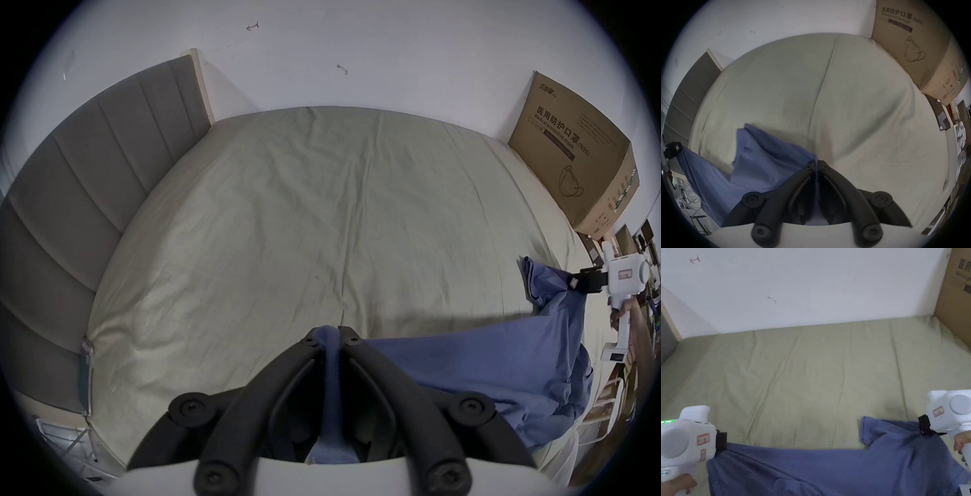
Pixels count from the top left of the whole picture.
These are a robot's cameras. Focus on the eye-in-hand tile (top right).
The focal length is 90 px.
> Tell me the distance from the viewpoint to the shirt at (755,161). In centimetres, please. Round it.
14
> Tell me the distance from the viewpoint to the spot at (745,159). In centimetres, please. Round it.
14
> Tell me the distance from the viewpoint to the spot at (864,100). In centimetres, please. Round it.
17
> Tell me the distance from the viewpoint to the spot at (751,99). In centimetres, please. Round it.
20
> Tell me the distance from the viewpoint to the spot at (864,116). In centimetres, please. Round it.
16
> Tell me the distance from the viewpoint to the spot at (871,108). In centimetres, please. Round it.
16
